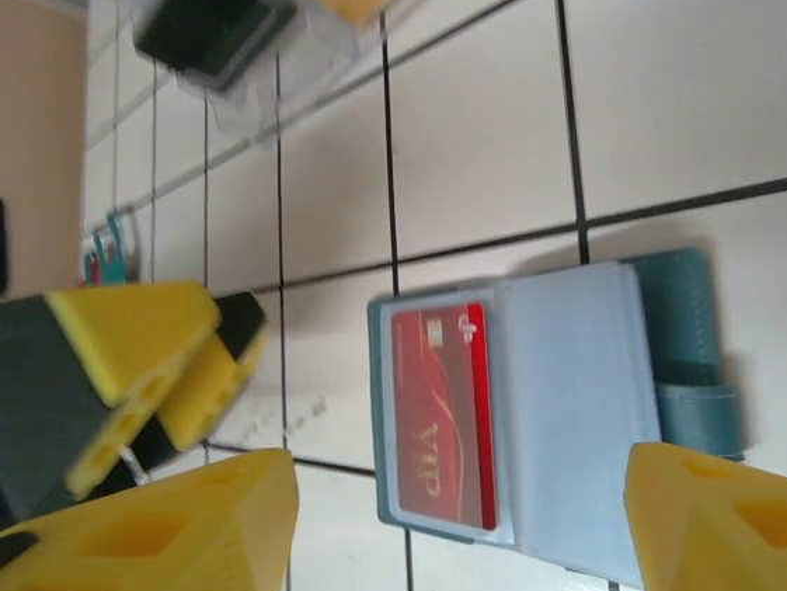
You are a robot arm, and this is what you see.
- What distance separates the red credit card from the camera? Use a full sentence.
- From where the picture was taken, the red credit card is about 23cm away.
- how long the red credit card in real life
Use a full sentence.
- The length of the red credit card is about 8cm.
